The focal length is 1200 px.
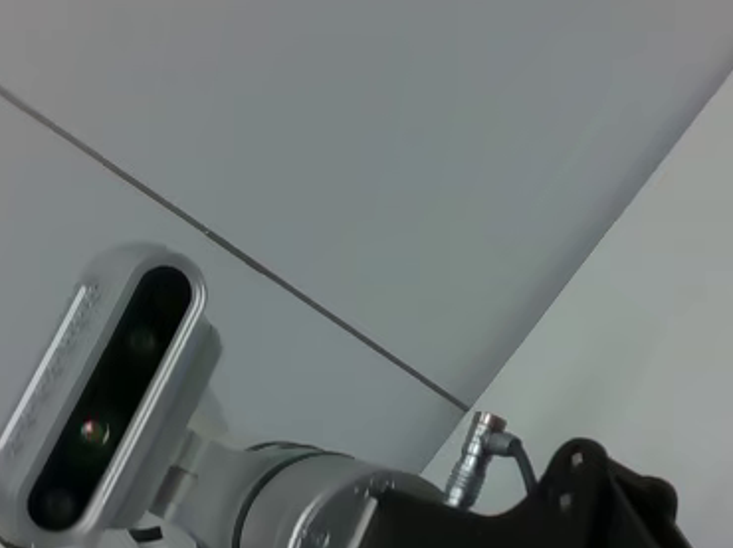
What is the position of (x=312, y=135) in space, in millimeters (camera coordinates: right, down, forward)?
(-35, -89, 774)

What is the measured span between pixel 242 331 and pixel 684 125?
332 mm

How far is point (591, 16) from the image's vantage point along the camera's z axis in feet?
2.60

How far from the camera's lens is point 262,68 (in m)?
0.76

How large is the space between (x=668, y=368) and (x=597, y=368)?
0.211 feet

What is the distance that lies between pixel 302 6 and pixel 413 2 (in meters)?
0.07

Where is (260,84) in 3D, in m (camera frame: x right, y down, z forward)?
(-0.066, -0.119, 0.758)

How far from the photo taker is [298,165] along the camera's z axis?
777 mm

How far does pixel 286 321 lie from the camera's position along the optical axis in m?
0.80

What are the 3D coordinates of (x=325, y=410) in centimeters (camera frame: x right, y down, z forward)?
(-2.8, 9.5, 82.5)

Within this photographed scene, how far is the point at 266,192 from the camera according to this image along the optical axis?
77.7 centimetres

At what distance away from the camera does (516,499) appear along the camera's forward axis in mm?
702

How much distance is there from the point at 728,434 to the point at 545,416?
6.32 inches

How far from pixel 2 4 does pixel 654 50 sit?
41.5 centimetres

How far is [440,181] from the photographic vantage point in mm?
800

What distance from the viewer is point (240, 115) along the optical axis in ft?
2.49

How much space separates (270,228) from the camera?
2.570 feet

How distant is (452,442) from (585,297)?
0.449ft
